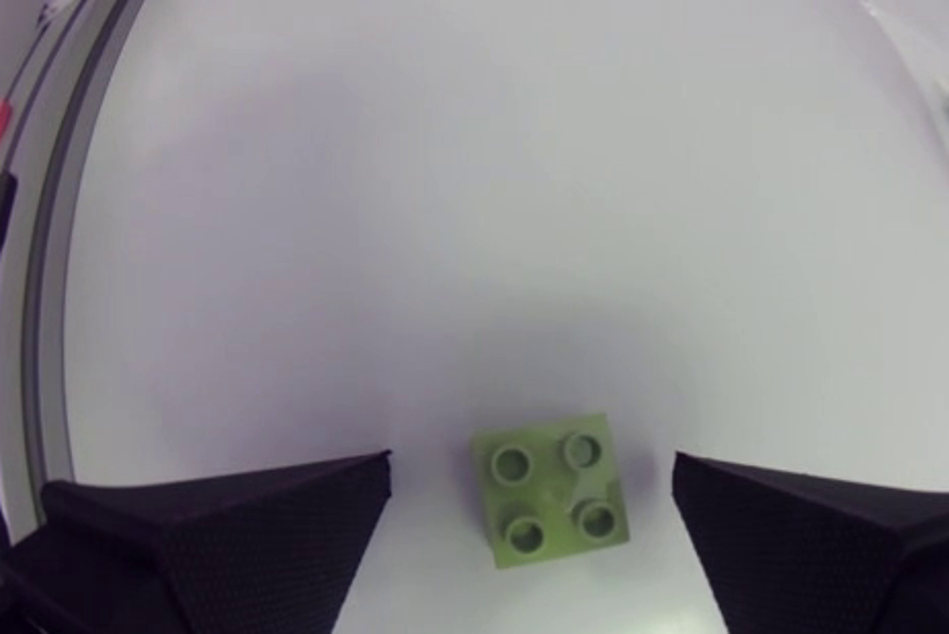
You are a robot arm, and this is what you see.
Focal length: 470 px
<question>Check whether the width of the brick is under 20 mm.
A: No
B: Yes</question>
<answer>A</answer>
